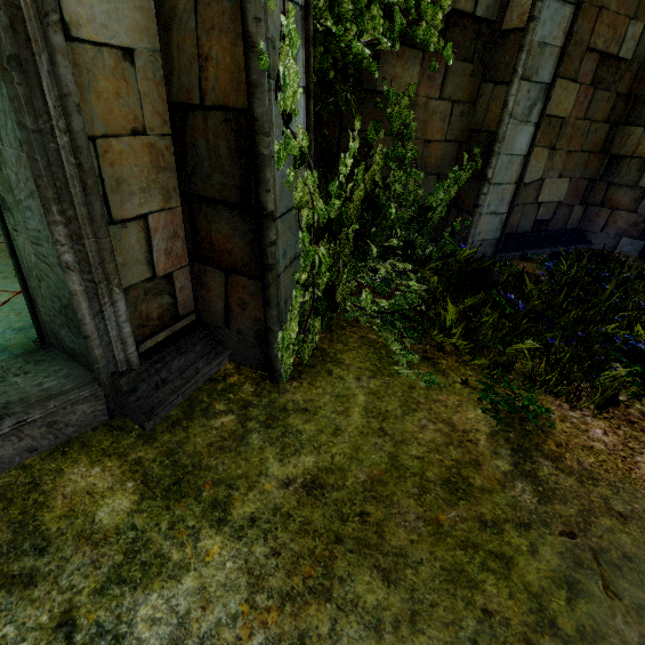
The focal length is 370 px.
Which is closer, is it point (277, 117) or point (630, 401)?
point (277, 117)

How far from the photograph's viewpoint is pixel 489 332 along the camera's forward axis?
3.12 meters

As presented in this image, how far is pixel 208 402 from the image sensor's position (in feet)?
8.94

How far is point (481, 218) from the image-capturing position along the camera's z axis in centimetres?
518

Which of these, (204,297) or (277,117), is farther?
(204,297)

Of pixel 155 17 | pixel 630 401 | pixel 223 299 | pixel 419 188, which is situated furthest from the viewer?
pixel 419 188

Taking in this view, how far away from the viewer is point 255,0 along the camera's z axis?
1.79 metres

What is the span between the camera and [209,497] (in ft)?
6.92

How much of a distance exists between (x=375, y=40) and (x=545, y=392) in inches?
141

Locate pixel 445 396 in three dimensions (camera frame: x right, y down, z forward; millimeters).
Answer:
(974, 589, 2943)

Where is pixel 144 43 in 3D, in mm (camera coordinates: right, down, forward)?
(-1004, -1568, 2017)

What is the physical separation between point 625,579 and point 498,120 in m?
4.66

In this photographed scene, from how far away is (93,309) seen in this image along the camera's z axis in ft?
7.01

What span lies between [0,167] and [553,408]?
13.2 ft

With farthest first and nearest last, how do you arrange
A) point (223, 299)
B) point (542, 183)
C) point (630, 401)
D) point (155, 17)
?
point (542, 183), point (630, 401), point (223, 299), point (155, 17)

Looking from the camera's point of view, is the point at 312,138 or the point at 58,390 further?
the point at 312,138

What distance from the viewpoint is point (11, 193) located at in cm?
193

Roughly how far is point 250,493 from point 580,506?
6.50ft

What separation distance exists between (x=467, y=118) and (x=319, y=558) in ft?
17.4

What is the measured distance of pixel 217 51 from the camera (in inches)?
79.1

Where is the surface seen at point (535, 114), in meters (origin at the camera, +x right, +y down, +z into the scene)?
(2.70, -2.64, 4.77)

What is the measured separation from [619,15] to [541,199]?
8.25 ft

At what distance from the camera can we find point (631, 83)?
20.2ft
